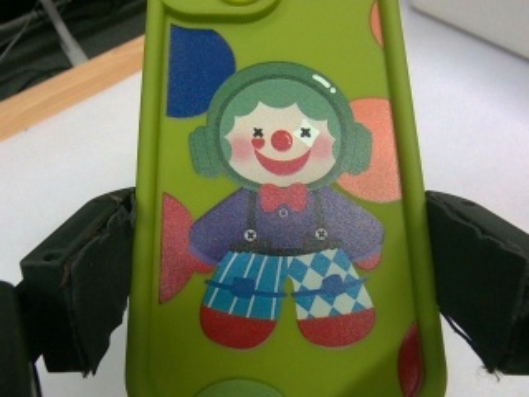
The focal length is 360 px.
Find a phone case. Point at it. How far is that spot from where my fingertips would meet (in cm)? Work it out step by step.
Where the fingertips would meet: at (275, 223), depth: about 11.4 cm
Phone case: at (285, 308), depth: about 8.2 cm
Ahead = object depth - fingertip depth = 8.2 - 11.4 = -3.2 cm
Right of the fingertips: about 0.0 cm
Down from the fingertips: about 1.8 cm
Straight-line distance = sqrt(ahead^2 + right^2 + down^2) = sqrt((-3.2)^2 + 0.0^2 + 1.8^2) = 3.7 cm
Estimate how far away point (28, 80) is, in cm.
150.0
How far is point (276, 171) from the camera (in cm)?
8.8
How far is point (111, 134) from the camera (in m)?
0.308
